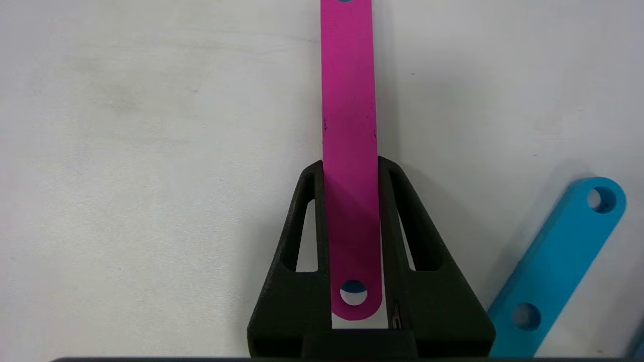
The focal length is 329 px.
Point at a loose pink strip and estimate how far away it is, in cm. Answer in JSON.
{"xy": [349, 125], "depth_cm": 11.4}
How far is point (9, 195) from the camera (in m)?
0.13
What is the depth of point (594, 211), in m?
0.12
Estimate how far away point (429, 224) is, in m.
0.10
